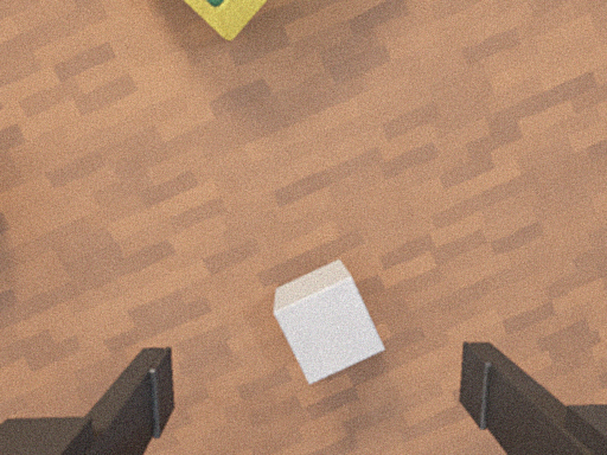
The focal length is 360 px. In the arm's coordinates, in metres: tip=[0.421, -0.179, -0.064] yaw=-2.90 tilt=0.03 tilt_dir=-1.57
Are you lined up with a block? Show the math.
Block: at (326, 321)
Going straight down, the gripper lands at: (314, 345)
Offset right in the picture ≈ 0.006 m
Offset up in the picture ≈ 0.010 m
Picture right, in the arm's axes = (cos(yaw), sin(yaw)) = (cos(-2.90), sin(-2.90)) = (-0.971, -0.239)
Picture up, in the arm's axes = (-sin(yaw), cos(yaw)) = (0.239, -0.971)
Move = offset right * picture right + offset up * picture up = 0.006 * (-0.971, -0.239) + 0.010 * (0.239, -0.971) = (-0.003, -0.011) m
Goal = tip + move = (0.421, -0.179) + (-0.003, -0.011) = (0.418, -0.190) m
Length of the move = sqrt((-0.003)^2 + (-0.011)^2) = 0.011 m
Lined up (within 0.02 m)? 0.011 < 0.02, so yes
